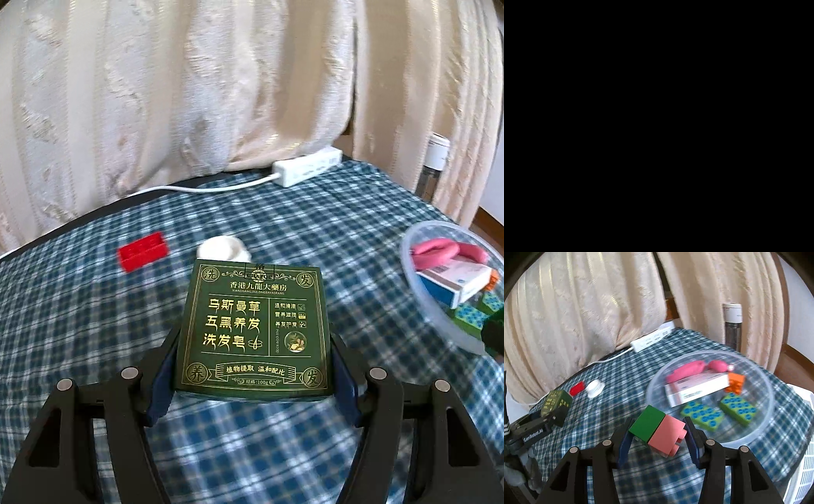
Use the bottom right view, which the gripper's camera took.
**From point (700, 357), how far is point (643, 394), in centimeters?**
15.6 centimetres

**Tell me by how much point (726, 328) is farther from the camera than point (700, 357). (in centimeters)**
20.4 centimetres

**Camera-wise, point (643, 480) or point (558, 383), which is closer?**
Point (643, 480)

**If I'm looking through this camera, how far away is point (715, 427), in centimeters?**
14.6 centimetres

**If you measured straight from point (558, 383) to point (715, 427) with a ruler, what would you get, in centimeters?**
76.1 centimetres

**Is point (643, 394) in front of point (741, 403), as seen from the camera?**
No

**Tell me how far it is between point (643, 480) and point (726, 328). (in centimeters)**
65.6 centimetres

